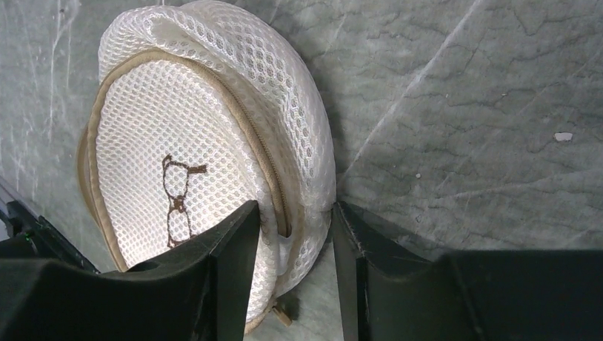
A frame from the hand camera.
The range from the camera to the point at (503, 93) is 10.6 centimetres.
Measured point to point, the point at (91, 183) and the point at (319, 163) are 17.2 centimetres apart.
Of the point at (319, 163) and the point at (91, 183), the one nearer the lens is the point at (319, 163).
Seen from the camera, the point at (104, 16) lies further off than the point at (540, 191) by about 12.8 centimetres.
